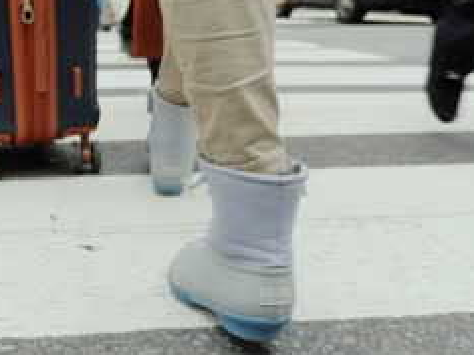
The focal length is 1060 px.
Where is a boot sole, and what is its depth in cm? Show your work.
Pixel: (239, 321)
Edge pixels: (172, 291), (281, 335)
Span in pixels = √((281 - 172)² + (335 - 291)²) = 118 px
True span ≈ 17.6 cm
Depth = focal length · true span / span in pixels = 1060 · 17.6 / 118 = 158.1 cm
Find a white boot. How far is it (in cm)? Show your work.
Pixel: (245, 253)
Edge pixels: (232, 333), (255, 174)
Span in pixels = √((255 - 232)² + (333 - 174)²) = 161 px
True span ≈ 24.5 cm
Depth = focal length · true span / span in pixels = 1060 · 24.5 / 161 = 161.3 cm
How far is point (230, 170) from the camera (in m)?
1.609
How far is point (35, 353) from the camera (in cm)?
158.3
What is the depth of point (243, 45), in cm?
152.5
